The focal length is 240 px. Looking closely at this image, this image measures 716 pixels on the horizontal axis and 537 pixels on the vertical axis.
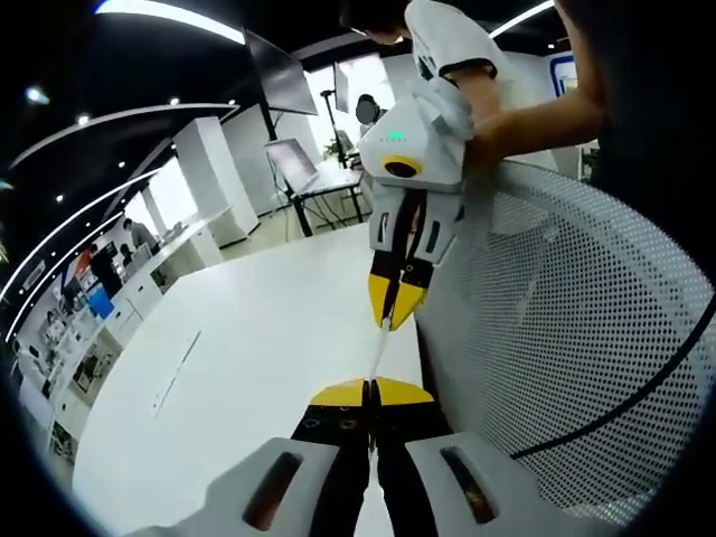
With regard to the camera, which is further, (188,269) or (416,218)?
(188,269)

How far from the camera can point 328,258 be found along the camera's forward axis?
2.245ft

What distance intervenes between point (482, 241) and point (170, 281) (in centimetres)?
420.9

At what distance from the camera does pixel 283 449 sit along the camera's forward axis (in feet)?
0.16

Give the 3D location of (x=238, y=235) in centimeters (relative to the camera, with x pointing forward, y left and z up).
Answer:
(405.5, 240.4, 64.8)

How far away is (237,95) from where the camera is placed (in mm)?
3299

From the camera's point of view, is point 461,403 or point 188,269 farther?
point 188,269

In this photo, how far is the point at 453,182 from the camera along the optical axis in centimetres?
15.5

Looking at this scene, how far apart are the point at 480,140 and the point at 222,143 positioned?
511.2 centimetres

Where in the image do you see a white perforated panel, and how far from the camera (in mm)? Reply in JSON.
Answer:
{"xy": [559, 324], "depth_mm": 135}

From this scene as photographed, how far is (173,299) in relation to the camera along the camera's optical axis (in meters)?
0.84

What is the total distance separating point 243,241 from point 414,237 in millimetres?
4496

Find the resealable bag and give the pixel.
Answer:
[380,349]

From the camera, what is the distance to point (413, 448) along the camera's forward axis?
2.03 inches

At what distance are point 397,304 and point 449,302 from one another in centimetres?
12.8

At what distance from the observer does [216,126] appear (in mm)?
3433

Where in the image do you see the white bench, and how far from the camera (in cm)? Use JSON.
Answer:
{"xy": [246, 369], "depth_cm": 40.2}

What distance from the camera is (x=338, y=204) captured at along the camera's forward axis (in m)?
3.06

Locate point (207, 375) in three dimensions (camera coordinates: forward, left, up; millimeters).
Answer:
(406, 352, -236)

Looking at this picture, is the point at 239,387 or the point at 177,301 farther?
the point at 177,301
